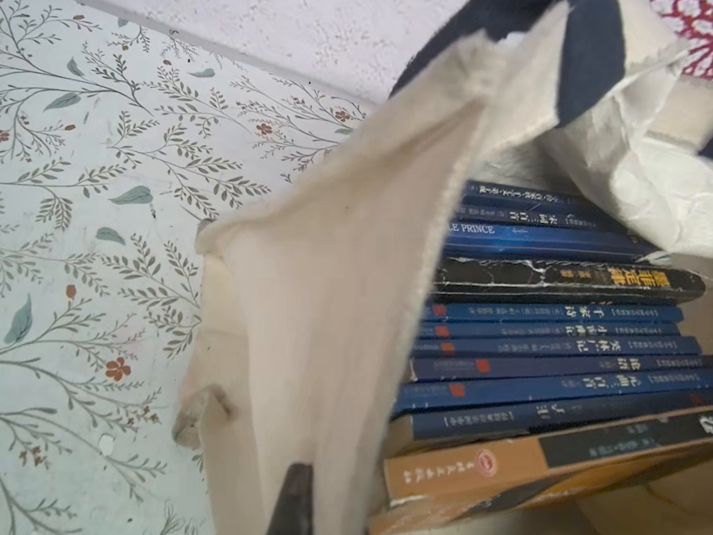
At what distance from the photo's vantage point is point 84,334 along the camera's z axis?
263 millimetres

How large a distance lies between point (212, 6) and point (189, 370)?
0.389 m

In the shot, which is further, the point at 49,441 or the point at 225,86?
the point at 225,86

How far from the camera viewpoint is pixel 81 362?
255 mm

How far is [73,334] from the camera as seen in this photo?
260 millimetres

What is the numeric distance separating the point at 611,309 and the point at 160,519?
251 mm

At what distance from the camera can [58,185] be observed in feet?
1.003

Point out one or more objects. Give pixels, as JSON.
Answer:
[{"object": "canvas bag", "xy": [340, 299]}]

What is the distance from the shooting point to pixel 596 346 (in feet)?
0.580

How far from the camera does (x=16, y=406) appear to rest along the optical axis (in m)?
0.233

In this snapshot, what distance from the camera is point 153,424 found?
0.826 feet

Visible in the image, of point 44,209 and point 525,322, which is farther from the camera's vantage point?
point 44,209

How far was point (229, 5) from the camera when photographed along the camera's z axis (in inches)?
17.49

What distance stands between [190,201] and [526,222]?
269 millimetres

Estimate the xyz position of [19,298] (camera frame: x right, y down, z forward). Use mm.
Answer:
(-224, 19, 260)

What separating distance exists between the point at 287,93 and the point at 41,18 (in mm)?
253

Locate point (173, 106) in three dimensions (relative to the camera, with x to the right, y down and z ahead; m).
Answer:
(-0.178, -0.145, 0.382)

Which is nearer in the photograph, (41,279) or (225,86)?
(41,279)
